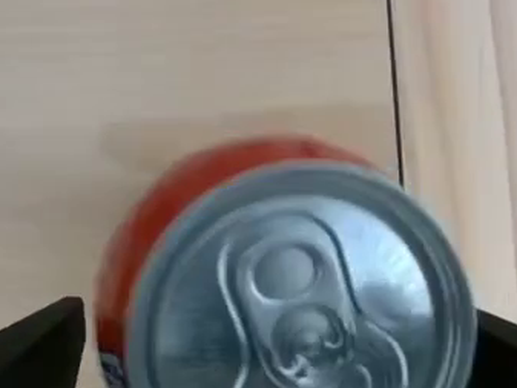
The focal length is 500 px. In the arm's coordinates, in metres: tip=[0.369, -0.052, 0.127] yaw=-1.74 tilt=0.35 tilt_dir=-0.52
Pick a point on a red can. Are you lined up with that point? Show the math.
Red can: at (286, 315)
Where the gripper would land: (259, 313)
Offset right in the picture ≈ -0.002 m
Offset up in the picture ≈ 0.006 m
Picture right, in the arm's axes = (cos(yaw), sin(yaw)) = (cos(-1.74), sin(-1.74)) = (-0.168, -0.986)
Picture up, in the arm's axes = (-sin(yaw), cos(yaw)) = (0.986, -0.168)
Move = offset right · picture right + offset up · picture up = -0.002 · (-0.168, -0.986) + 0.006 · (0.986, -0.168) = (0.006, 0.001) m
Goal = tip + move = (0.369, -0.052) + (0.006, 0.001) = (0.375, -0.051) m
Length of the move = √(0.006² + 0.001²) = 0.006 m
Lined up (within 0.02 m)? 0.006 < 0.02, so yes
